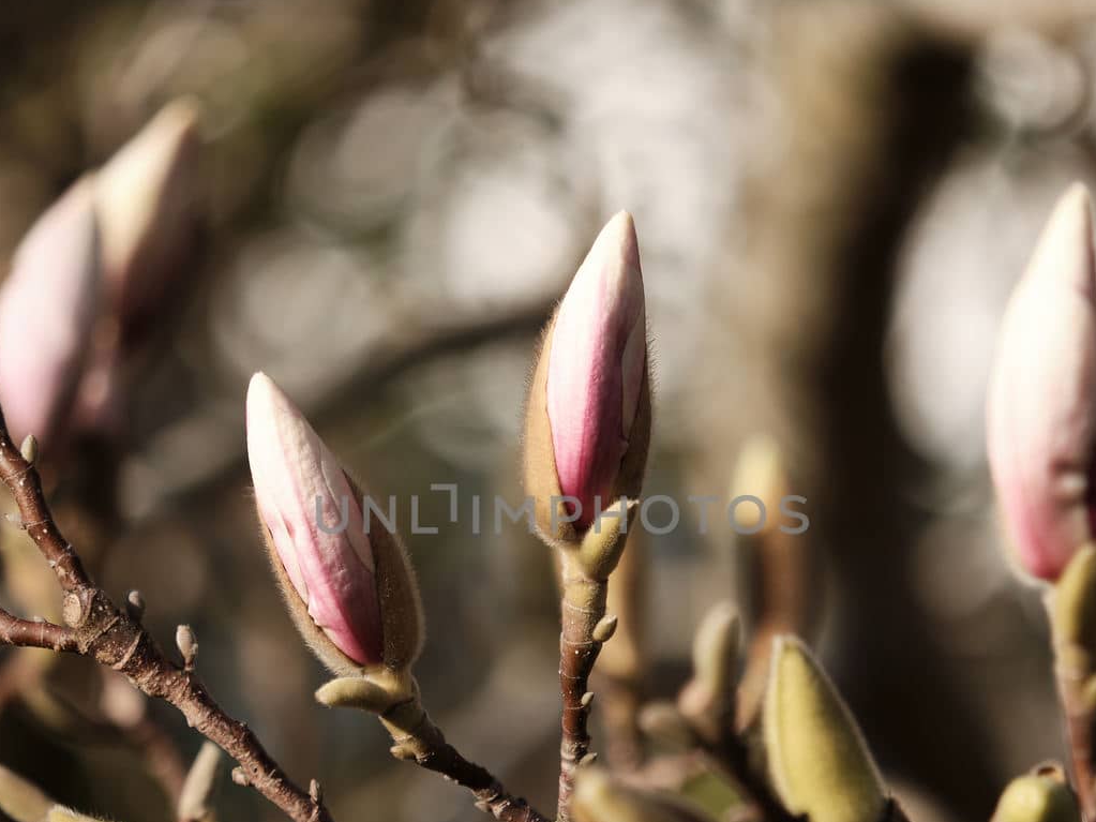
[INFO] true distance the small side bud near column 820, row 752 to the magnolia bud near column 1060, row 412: 5 cm.
